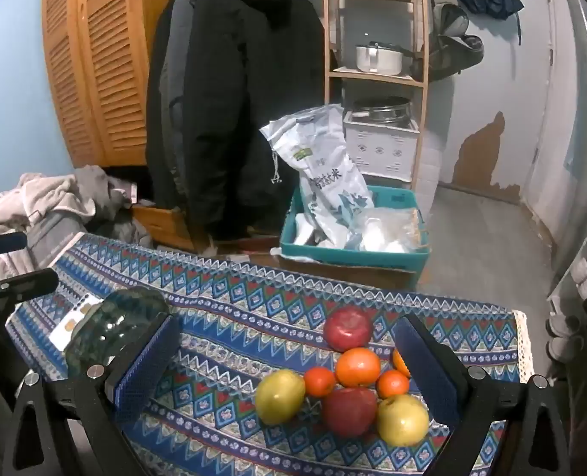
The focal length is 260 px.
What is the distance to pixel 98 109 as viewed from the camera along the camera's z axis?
2.365 ft

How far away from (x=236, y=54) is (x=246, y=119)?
0.18 meters

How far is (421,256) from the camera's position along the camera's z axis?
540 mm

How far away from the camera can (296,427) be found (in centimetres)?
29.0

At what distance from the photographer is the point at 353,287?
0.45 m

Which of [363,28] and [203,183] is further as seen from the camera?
[363,28]

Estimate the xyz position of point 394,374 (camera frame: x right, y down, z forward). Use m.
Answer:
(0.140, 0.186, 0.309)

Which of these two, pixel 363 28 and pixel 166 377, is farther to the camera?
pixel 363 28

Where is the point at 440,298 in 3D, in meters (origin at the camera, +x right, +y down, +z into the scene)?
(0.260, 0.106, 0.408)

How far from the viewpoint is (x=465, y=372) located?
2.53 inches

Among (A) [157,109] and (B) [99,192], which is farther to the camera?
(B) [99,192]

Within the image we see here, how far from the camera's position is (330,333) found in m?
0.36

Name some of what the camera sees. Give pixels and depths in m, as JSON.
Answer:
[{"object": "teal bin", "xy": [354, 240], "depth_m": 0.612}, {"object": "wooden shelf", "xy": [376, 73], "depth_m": 0.629}, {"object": "bowl", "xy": [115, 330], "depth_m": 0.396}, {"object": "fruit", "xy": [403, 421], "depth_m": 0.238}]

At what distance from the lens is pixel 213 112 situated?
1.822 ft

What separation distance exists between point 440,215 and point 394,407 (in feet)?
4.02

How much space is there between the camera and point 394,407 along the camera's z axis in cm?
25.8

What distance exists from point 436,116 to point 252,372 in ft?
3.48

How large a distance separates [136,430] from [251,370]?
0.20m
